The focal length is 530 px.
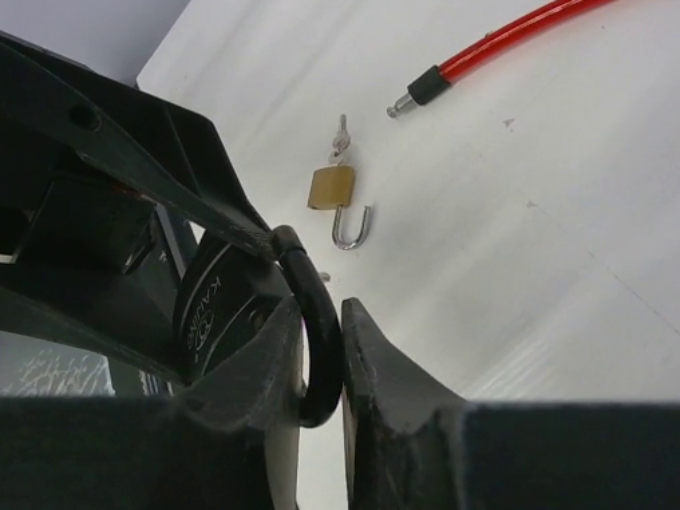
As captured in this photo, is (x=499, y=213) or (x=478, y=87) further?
(x=478, y=87)

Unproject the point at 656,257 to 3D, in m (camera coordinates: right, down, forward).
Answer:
(0.153, 0.001, 0.255)

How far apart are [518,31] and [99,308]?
0.300 meters

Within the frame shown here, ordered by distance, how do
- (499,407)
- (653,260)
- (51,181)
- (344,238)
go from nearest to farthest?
(499,407) < (51,181) < (653,260) < (344,238)

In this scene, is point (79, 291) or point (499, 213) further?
point (499, 213)

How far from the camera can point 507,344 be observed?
0.288m

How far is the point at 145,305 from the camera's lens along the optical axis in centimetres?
22.7

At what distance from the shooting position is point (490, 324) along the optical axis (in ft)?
0.978

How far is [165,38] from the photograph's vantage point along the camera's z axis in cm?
74.6

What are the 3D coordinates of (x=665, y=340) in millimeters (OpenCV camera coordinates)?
(149, 39, 242)

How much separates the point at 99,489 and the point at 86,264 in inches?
8.44

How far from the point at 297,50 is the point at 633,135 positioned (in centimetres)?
33.6

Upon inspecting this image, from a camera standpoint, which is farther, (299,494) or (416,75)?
(416,75)

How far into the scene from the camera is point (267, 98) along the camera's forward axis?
519 mm

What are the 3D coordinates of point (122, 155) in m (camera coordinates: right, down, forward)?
(-0.073, -0.033, 0.173)

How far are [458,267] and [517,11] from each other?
0.602 feet

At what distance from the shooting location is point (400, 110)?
39.1 cm

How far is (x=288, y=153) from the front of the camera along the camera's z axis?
0.469 metres

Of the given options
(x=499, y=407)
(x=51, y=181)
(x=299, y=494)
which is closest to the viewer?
(x=499, y=407)

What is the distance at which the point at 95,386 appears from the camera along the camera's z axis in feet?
1.800

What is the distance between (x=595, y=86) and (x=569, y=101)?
15mm

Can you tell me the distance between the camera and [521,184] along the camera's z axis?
1.026ft

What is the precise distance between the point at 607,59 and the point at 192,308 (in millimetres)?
271
